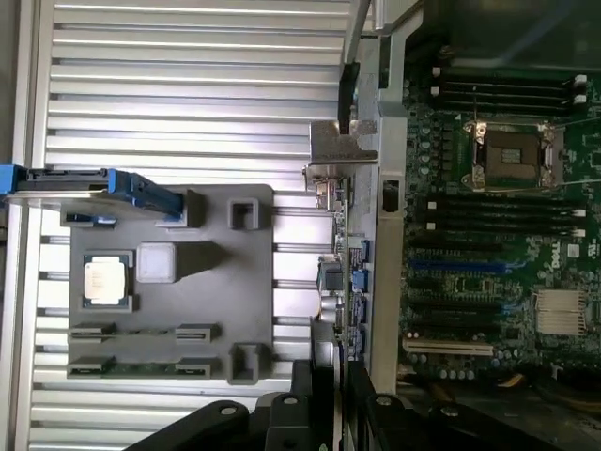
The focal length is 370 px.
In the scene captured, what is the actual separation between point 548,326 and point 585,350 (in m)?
0.05

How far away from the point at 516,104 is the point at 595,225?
15.0 centimetres

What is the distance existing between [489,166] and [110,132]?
413 mm

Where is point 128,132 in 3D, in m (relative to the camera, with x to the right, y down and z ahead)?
(-0.192, -0.109, 0.412)

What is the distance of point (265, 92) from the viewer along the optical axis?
411 mm

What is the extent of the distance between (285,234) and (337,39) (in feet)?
0.74

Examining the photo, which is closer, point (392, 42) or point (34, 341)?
point (392, 42)

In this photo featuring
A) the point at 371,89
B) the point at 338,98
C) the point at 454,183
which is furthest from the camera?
the point at 338,98

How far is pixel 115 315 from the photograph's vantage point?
394mm

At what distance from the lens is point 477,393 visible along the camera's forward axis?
34.1 centimetres

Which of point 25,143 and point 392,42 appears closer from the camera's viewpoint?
point 392,42

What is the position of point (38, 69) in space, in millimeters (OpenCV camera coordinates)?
(-297, -181, 414)

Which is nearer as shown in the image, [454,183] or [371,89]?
[371,89]

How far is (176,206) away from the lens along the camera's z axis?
1.158 ft

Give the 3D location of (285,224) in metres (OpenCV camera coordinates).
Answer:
(-0.015, -0.006, 0.406)

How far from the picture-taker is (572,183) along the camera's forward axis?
0.36 metres

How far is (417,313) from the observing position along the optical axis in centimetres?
37.8

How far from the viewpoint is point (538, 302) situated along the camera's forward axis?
375mm

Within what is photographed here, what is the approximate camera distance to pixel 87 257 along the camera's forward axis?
1.272 ft

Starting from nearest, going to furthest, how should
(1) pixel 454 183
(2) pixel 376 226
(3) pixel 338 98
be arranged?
(2) pixel 376 226
(1) pixel 454 183
(3) pixel 338 98

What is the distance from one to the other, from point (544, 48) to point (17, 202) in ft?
1.56

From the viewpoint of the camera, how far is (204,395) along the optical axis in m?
0.40

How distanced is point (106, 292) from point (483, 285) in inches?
15.36
